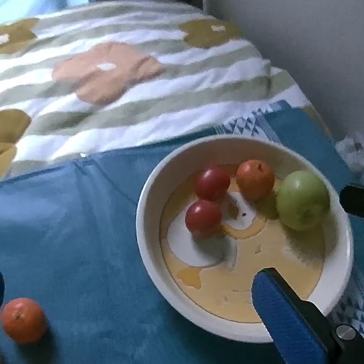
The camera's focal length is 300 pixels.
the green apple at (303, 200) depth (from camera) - 24.6 centimetres
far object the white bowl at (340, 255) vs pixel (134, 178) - Pixel (134, 178)
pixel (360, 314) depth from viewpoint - 23.0 centimetres
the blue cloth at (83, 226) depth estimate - 25.9 centimetres
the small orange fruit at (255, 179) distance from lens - 27.4 centimetres
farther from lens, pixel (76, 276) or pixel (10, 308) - Pixel (76, 276)
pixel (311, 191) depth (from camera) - 24.6 centimetres
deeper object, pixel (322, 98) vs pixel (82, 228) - Pixel (322, 98)
